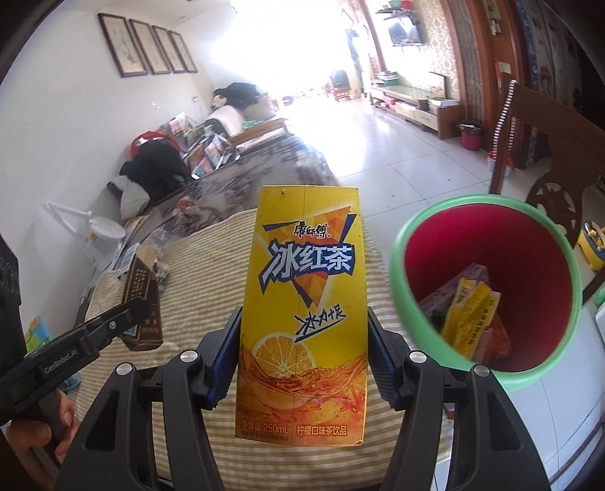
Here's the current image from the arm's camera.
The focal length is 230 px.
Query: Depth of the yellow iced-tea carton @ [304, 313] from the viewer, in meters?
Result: 0.098 m.
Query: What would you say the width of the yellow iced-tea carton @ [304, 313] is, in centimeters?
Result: 5.5 cm.
